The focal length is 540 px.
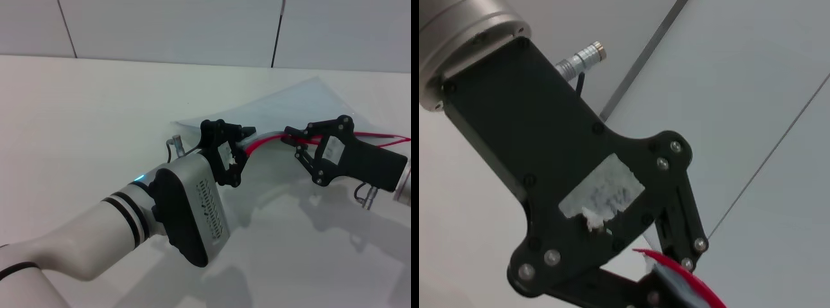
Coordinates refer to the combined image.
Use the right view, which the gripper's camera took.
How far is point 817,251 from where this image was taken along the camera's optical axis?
0.660 metres

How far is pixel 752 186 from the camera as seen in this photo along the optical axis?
767mm

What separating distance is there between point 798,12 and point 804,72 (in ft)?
0.341

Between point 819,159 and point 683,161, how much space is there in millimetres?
503

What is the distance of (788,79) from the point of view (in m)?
0.773

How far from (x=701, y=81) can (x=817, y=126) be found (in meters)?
0.250

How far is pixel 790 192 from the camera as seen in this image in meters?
0.715

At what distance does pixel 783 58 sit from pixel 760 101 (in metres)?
0.070

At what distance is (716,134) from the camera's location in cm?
84.9

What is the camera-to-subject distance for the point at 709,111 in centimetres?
87.6

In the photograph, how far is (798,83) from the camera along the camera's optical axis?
759mm

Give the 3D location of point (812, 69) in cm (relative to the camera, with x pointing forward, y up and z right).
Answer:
(74.7, 11.7, 26.0)

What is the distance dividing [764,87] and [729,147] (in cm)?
10.3

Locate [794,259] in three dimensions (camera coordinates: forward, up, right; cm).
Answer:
(68.2, -13.2, 21.2)

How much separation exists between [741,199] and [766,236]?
0.235 ft

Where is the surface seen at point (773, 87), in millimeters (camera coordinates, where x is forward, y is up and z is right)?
(789, 97, 218)

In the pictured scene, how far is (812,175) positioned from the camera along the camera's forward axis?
69.8 cm

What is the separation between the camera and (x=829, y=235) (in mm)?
655
